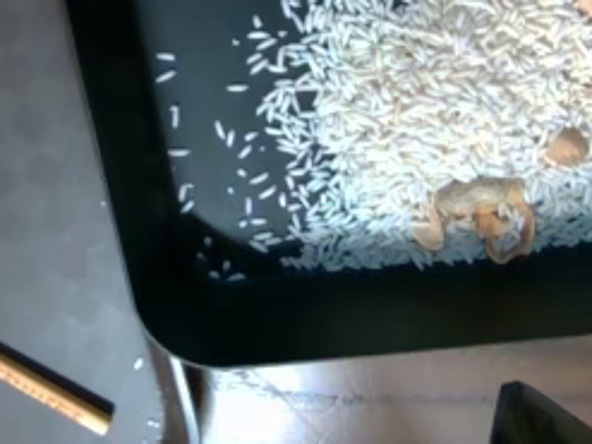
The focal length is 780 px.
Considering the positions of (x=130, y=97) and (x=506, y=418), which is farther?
(x=130, y=97)

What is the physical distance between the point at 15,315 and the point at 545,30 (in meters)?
0.21

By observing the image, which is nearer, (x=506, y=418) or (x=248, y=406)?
(x=506, y=418)

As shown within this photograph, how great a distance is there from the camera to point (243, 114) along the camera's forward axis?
25.4 cm

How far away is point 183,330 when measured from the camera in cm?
25.4

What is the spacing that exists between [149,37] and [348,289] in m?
0.11

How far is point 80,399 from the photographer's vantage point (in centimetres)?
29.7

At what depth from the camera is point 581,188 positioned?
0.26 m

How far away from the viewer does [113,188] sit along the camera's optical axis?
0.24 m

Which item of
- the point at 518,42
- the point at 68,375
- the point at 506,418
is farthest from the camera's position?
the point at 68,375

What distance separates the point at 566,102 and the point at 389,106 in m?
0.05

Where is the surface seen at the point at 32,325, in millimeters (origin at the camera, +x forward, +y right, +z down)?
(286, -99, 39)

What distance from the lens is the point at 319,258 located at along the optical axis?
27.2 centimetres

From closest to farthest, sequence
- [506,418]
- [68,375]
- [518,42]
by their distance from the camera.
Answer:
[506,418]
[518,42]
[68,375]

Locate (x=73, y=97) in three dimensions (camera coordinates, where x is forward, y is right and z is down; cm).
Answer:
(25.3, -7.5, -4.2)

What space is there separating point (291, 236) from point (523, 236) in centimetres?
7.6

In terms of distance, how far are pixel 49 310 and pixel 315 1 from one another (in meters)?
0.15

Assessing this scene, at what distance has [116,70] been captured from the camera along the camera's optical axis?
24.1 centimetres

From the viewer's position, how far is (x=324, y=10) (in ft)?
0.79

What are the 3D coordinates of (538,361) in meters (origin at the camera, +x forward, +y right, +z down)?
(0.287, 0.084, 0.048)

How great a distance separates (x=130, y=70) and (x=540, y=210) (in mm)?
139

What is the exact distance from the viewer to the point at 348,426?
0.30 m
